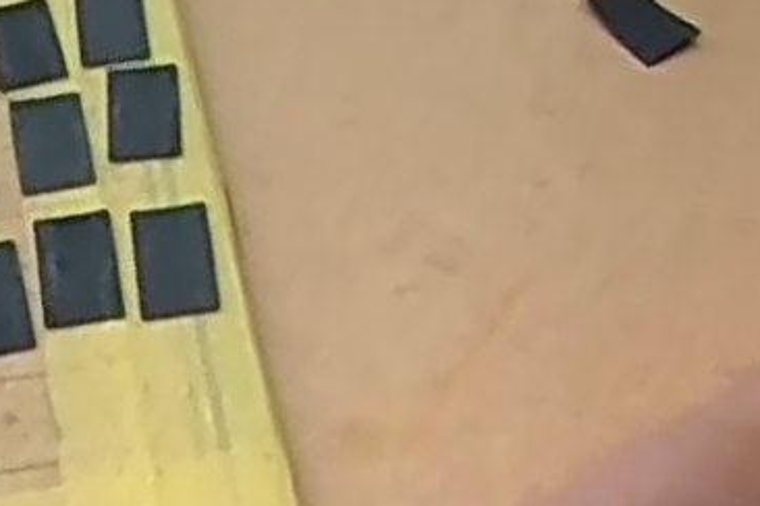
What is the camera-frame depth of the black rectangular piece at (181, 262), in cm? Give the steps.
Edges: (167, 208), (182, 318)
Real size across the view ≈ 3.3 cm
Size in pixels = √((182 − 167)² + (318 − 208)²) = 111 px
Focal length ≈ 1420 px
Depth = focal length × real size / size in pixels = 1420 × 3.3 / 111 = 42.2 cm
